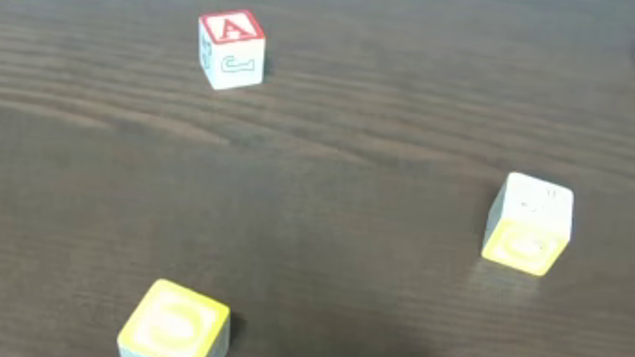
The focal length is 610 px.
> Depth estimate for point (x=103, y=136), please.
30.6cm
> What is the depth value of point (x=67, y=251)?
25.5cm
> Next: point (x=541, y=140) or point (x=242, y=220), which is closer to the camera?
point (x=242, y=220)
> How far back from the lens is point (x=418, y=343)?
24.7cm
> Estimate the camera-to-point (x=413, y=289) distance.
26.6cm
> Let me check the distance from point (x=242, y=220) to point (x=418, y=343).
9.6cm
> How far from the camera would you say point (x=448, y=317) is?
25.8cm
